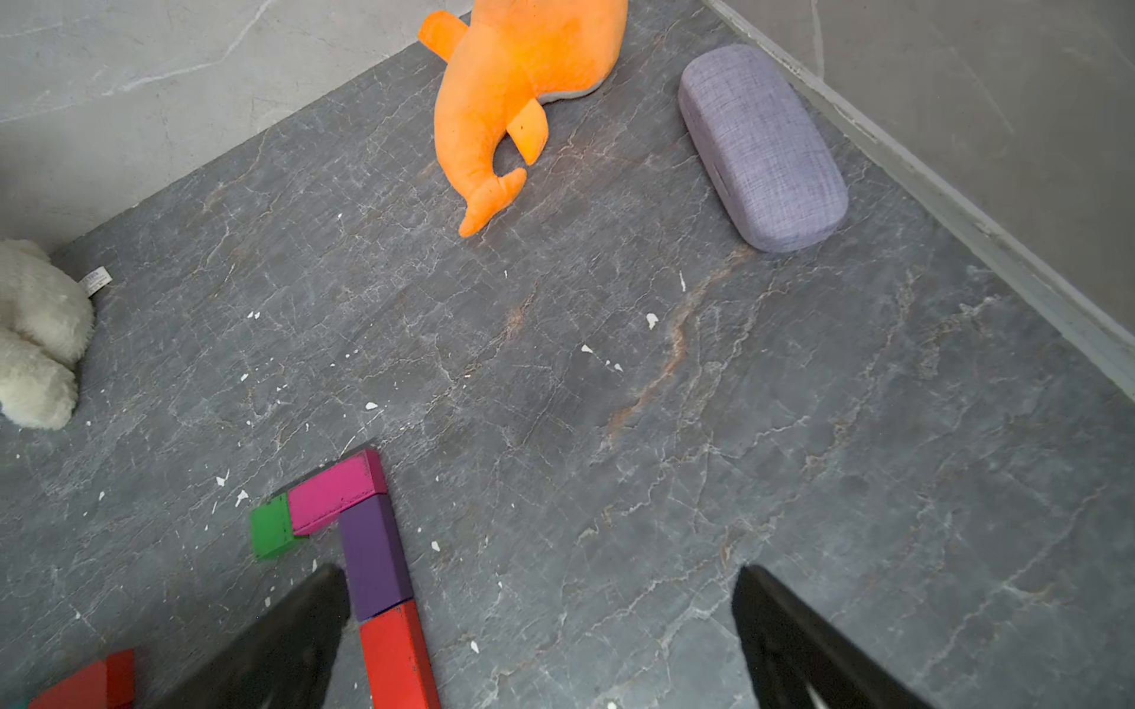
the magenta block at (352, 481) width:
28mm.
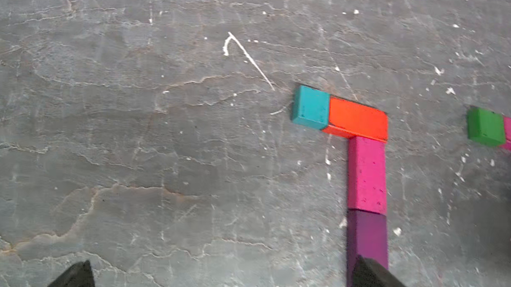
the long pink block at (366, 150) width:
33mm.
